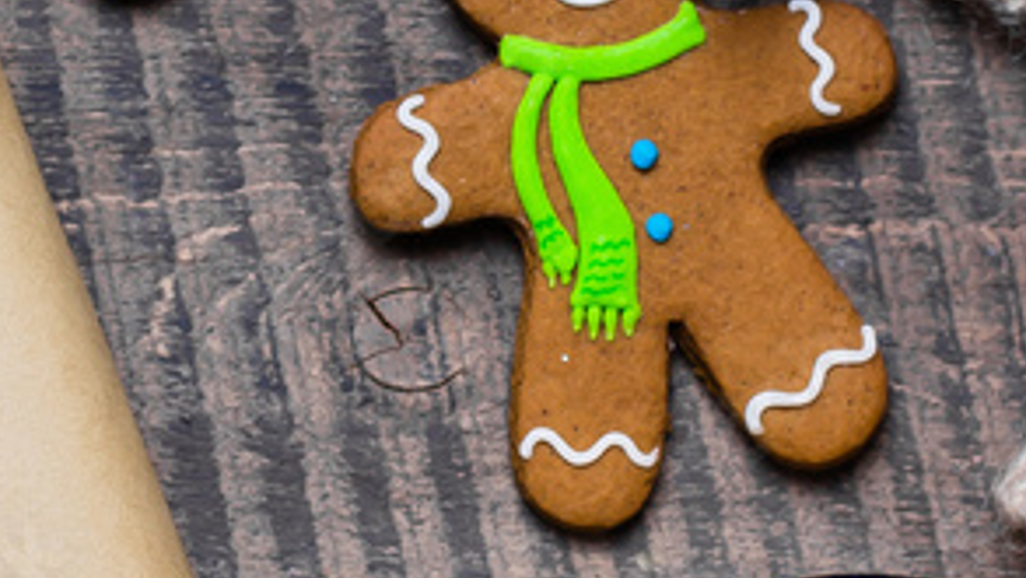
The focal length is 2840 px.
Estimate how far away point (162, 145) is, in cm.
37.9
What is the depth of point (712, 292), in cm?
36.9
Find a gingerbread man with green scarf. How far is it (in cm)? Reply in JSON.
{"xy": [628, 162], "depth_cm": 37.0}
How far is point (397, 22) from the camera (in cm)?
38.1
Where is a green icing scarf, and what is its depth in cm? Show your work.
Pixel: (583, 166)
Edge pixels: (576, 331), (590, 47)
Size in pixels = sqrt((590 - 576)^2 + (331 - 47)^2) = 284 px
True size ≈ 3.7 cm
Depth = focal length * true size / size in pixels = 2840 * 3.7 / 284 = 37.0 cm
